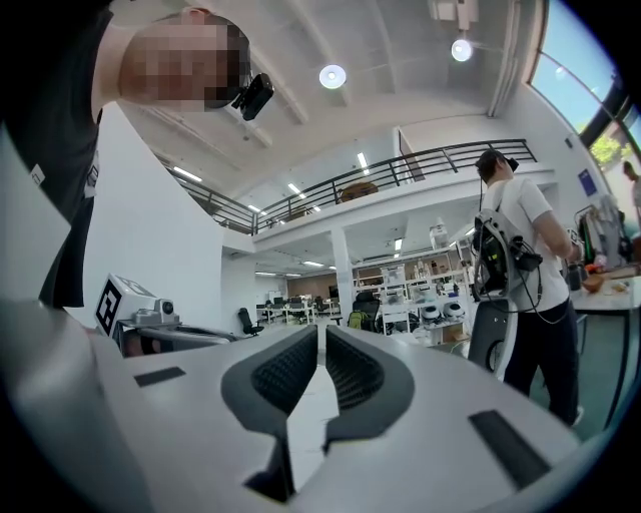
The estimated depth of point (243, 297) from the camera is 15.1 feet.
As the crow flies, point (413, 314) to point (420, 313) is 0.6 feet.
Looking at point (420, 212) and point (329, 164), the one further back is point (329, 164).
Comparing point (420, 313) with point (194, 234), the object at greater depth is point (420, 313).
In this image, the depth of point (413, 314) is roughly 7.4 feet.
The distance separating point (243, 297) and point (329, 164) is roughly 18.2 feet.
